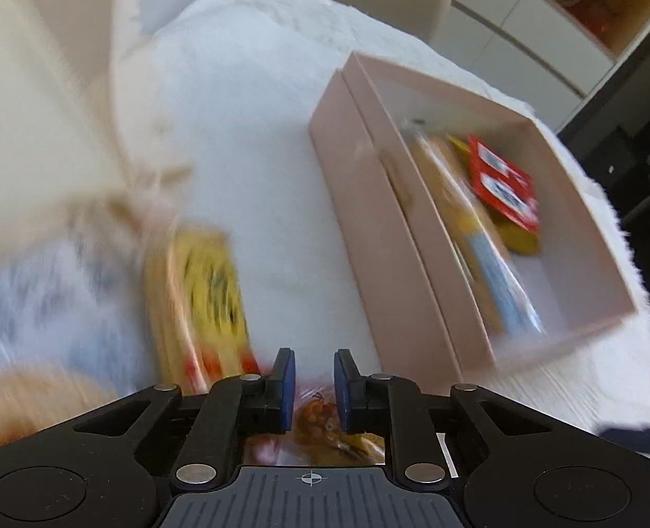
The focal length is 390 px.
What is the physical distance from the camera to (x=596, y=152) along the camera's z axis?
1.769 m

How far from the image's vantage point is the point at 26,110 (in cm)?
11.8

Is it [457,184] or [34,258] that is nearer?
[34,258]

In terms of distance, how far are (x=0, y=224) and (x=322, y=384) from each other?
16.5 centimetres

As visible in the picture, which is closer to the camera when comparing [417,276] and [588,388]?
[417,276]

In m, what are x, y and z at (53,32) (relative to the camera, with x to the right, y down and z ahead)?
(-0.240, -0.209, 0.235)

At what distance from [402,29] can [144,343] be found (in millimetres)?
888

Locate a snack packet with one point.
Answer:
[325,418]

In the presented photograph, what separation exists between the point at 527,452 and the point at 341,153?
0.193 m

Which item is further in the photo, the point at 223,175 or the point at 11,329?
the point at 223,175

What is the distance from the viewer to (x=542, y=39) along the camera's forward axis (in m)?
0.929

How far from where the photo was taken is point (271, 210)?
0.212m

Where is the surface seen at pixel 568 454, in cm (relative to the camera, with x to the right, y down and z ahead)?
(4.8, 3.7, 5.8)

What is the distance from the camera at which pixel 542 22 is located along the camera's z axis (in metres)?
0.886

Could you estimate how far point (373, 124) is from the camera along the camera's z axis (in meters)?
0.196

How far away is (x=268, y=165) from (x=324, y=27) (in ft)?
0.815

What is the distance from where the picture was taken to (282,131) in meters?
0.250

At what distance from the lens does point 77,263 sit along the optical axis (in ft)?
0.498
